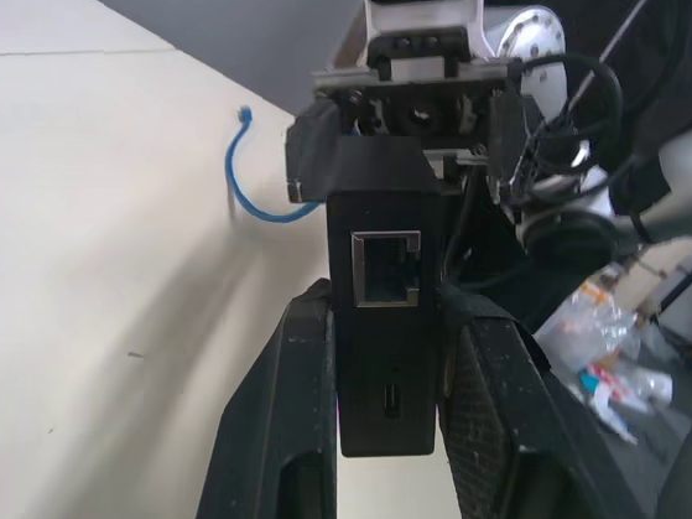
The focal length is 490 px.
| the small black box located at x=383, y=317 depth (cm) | 8.6 |
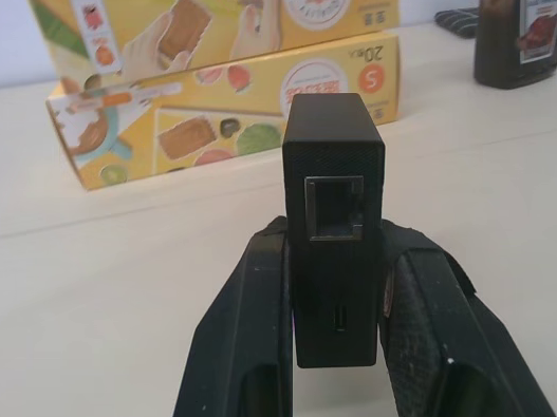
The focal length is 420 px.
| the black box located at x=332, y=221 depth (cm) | 8.0 |
